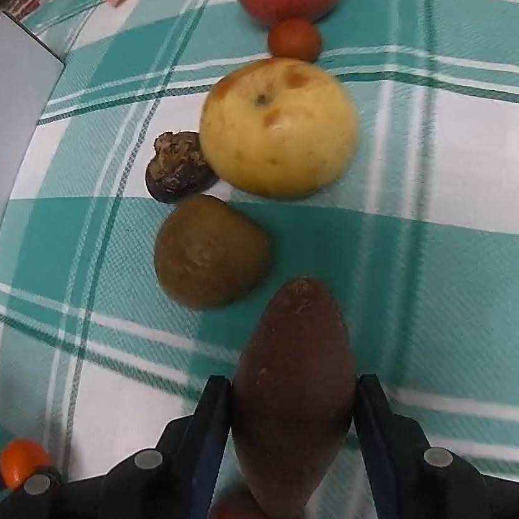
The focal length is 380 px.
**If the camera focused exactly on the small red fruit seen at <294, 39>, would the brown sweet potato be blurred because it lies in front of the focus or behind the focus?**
in front of the focus

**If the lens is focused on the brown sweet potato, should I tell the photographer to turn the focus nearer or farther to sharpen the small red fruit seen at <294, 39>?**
farther

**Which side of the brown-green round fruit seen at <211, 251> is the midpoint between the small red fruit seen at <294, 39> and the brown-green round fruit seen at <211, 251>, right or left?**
right

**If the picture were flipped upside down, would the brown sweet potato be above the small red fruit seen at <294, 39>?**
yes

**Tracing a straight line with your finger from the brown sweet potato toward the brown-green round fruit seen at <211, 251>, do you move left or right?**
left

